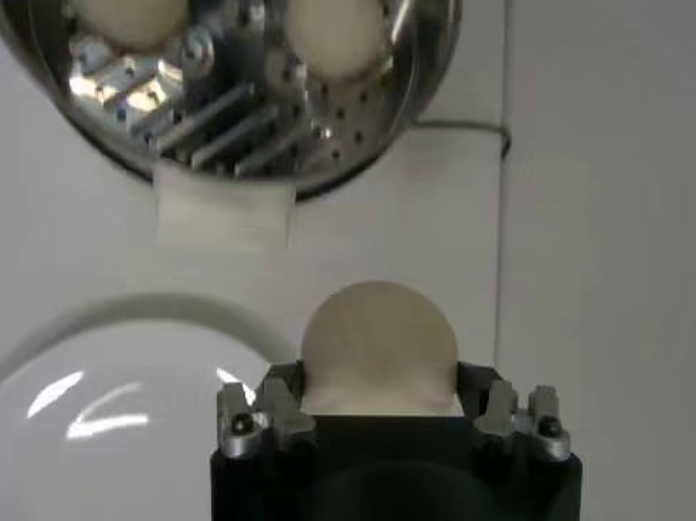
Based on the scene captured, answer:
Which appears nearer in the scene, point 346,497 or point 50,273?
point 346,497

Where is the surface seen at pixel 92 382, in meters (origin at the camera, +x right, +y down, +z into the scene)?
(-0.231, 0.111, 0.426)

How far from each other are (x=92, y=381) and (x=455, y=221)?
40.5 centimetres

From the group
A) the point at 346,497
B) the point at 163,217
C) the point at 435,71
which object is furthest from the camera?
the point at 435,71

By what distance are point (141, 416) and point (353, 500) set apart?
376mm

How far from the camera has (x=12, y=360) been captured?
42.1cm

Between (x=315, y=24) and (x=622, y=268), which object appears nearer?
(x=315, y=24)

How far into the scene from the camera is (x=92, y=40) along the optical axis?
12.85 inches

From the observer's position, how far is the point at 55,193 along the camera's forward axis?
1.458 ft

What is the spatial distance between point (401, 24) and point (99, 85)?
0.23m

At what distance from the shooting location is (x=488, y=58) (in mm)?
577

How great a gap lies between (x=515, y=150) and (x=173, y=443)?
0.50m

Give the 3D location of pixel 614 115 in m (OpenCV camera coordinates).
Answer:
(0.355, -0.193, 0.616)

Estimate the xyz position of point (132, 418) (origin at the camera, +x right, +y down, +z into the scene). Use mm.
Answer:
(-199, 146, 435)

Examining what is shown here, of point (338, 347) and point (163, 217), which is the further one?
point (163, 217)

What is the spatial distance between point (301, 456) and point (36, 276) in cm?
39.8

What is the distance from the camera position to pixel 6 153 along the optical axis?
43.8 cm

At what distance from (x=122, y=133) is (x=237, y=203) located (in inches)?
4.28

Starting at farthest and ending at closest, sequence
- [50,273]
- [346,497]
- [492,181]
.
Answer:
1. [492,181]
2. [50,273]
3. [346,497]

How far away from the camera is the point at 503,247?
552mm

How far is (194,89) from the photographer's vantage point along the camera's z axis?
0.35 meters

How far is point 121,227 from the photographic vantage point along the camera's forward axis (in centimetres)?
45.5

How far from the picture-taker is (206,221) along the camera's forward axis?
29.3 centimetres
